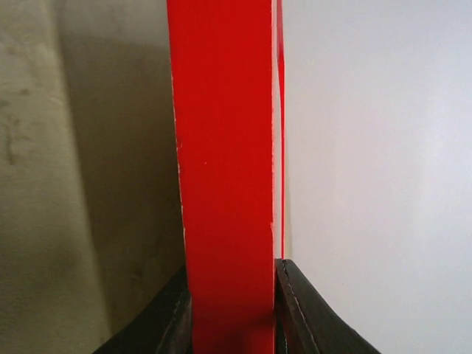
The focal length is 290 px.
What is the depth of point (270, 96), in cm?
6.1
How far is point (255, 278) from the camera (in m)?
0.069
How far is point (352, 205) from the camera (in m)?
0.600
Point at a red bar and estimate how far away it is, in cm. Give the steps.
Position in the image: (232, 269)
Edge pixels: (179, 177), (274, 176)
Size in the image = √((274 - 179)² + (177 - 176)²) = 95 px
True size ≈ 2.1 cm
Depth = focal length · true size / size in the image = 290 · 2.1 / 95 = 6.4 cm
